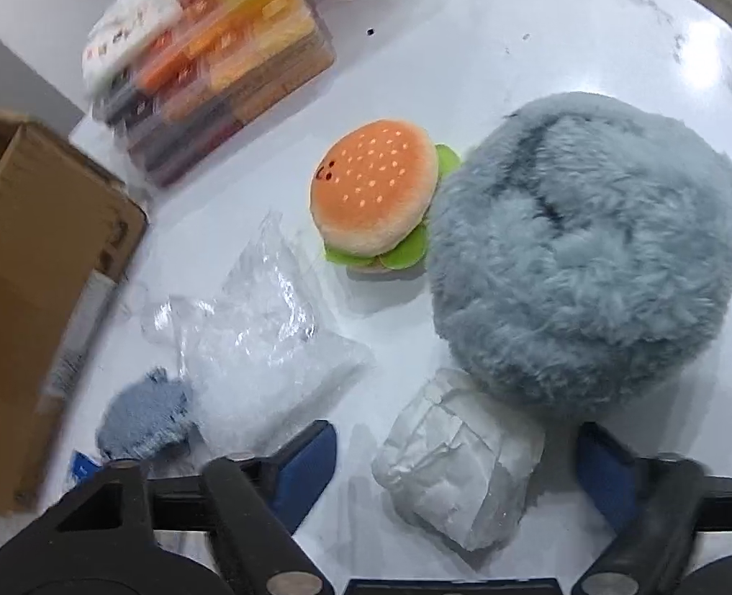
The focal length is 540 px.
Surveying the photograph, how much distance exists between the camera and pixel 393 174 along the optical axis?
0.609 feet

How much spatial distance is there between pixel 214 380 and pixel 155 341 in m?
0.08

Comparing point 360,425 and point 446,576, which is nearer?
point 446,576

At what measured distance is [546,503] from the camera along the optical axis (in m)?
0.15

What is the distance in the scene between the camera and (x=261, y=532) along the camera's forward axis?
0.07m

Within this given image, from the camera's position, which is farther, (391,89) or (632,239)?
(391,89)

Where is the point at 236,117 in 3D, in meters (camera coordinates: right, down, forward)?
(-0.074, -0.098, 0.281)

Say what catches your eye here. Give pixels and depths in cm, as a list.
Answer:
- burger plush (373, 194): 18.5 cm

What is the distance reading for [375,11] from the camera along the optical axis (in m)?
0.28

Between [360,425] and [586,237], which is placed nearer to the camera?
[586,237]

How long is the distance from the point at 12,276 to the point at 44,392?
0.219 feet

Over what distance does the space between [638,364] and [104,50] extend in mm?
329

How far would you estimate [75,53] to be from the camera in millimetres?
903

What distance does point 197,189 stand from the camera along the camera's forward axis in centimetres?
28.6

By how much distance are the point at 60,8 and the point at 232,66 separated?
1.01m

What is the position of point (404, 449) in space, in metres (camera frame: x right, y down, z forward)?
(0.010, 0.043, 0.148)

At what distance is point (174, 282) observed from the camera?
0.871 ft

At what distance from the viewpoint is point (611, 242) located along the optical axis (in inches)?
4.22
